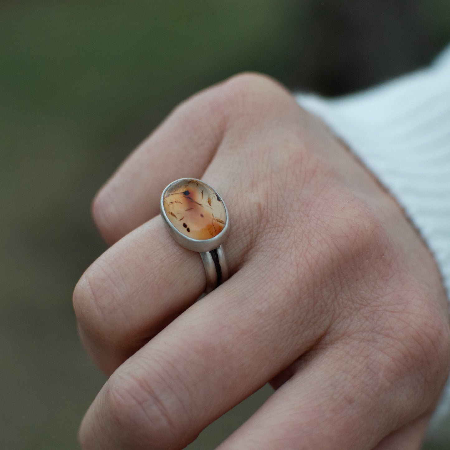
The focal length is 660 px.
1. Between the bezel setting at x=187, y=239 and the ring at x=198, y=224, how far is it? I need it in millimeters. Just the number.
4
2. gripper aperture needed for the bezel setting? I need it in millimeters. Just the number.
11
3. How much distance separates the camera from the ring at x=198, y=224? I need it in millimeters. Just the number.
124
